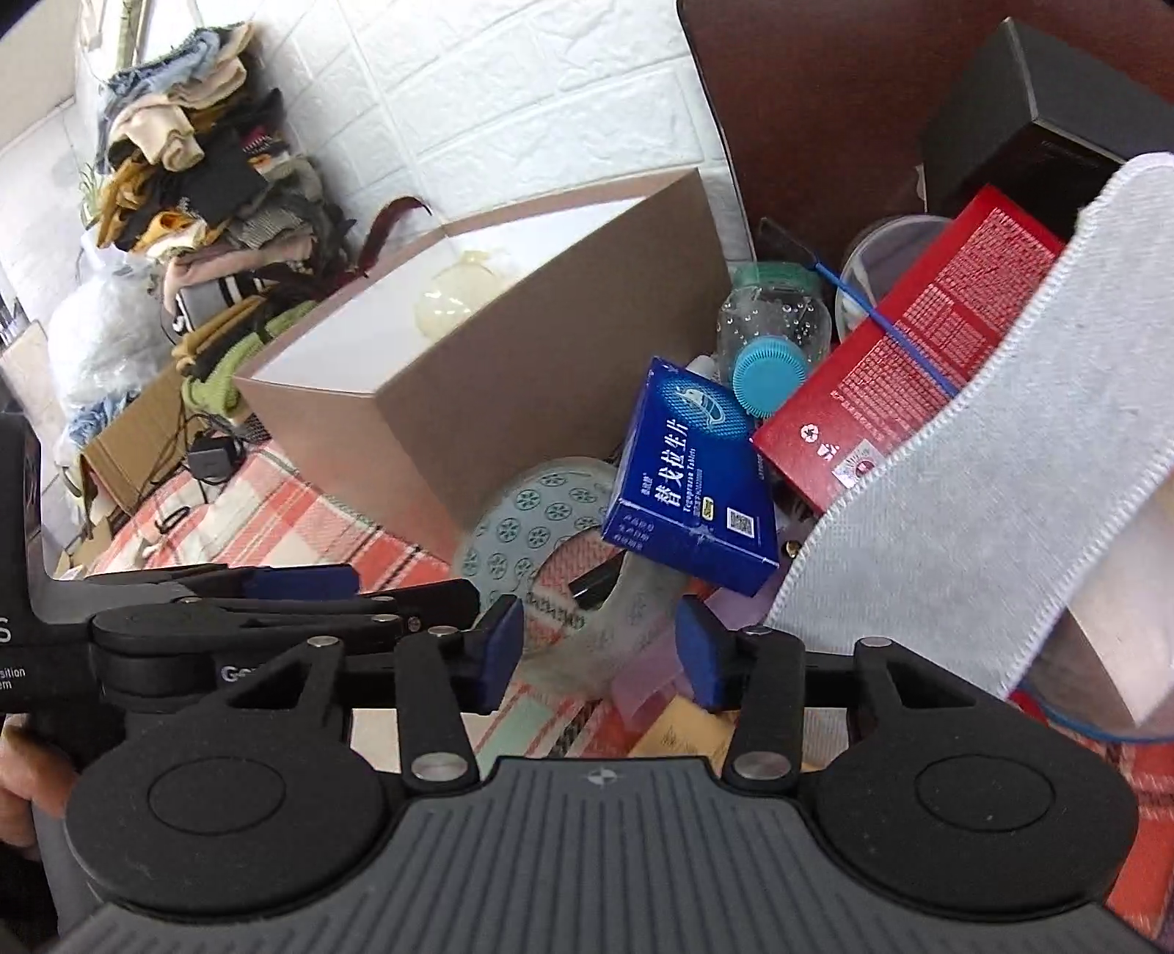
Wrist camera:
**Question:** The blue cube box near <690, 505> is the goal; which way does the plaid cloth near <266, 518> move relative to the camera: farther or closer?
Options: closer | farther
**Answer:** closer

**Question:** If the blue cube box near <690, 505> stays put, which way does the plaid cloth near <266, 518> go to reach it, right or left?
Options: left | right
**Answer:** right

**Question:** Is the blue cube box near <690, 505> too wide for the robot's fingers, which open to 3 centimeters?
Options: No | Yes
**Answer:** Yes

